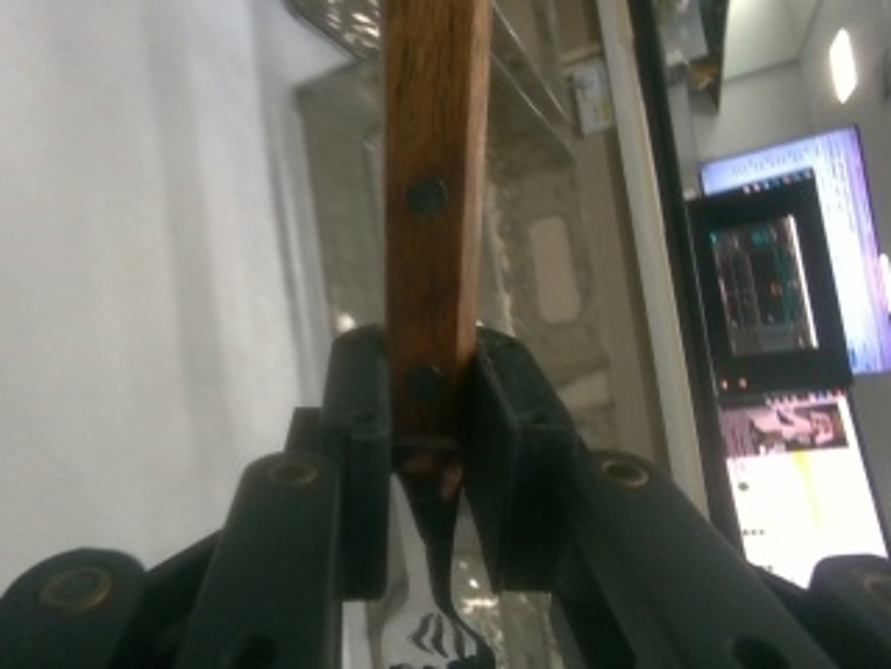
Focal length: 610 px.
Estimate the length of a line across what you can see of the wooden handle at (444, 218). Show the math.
True size: about 1.3 cm
Endpoints: (388, 216), (477, 220)
Apparent size = sqrt((477 - 388)^2 + (220 - 216)^2) = 89 px
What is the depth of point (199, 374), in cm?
19.3
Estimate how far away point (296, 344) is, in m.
0.241
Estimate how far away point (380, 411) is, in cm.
8.1
